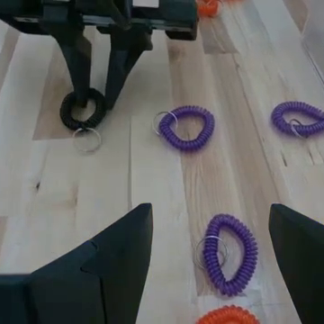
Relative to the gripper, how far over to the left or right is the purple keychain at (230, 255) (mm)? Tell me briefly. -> 23 mm to the right, roughly.
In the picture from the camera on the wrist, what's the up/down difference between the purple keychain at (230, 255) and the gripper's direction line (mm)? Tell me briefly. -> I'd say 81 mm down.
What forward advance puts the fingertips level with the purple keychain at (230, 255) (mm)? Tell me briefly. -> It's 79 mm.
